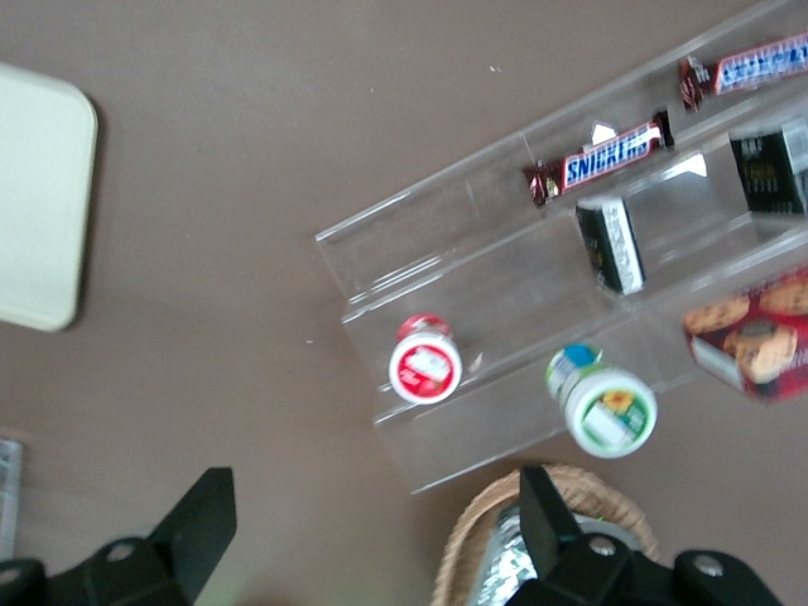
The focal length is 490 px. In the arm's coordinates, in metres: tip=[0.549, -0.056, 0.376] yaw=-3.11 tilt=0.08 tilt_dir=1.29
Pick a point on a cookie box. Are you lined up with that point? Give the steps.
Cookie box: at (748, 337)
Where the gripper would land: (410, 281)
Error right in the picture ≈ 0.232 m
Error up in the picture ≈ -0.008 m
Picture right, in the arm's axes = (cos(yaw), sin(yaw)) = (cos(-3.11), sin(-3.11)) = (-1.000, -0.032)
Picture up, in the arm's axes = (-sin(yaw), cos(yaw)) = (0.032, -1.000)
Move = error right × picture right + error up × picture up = 0.232 × (-1.000, -0.032) + (-0.008) × (0.032, -1.000) = (-0.232, 0.001) m
New position = tip + move = (0.549, -0.056) + (-0.232, 0.001) = (0.317, -0.055) m
Distance to move = √((-0.232)² + 0.001²) = 0.232 m
Lined up (within 0.02 m)? 0.232 ≥ 0.02, so no
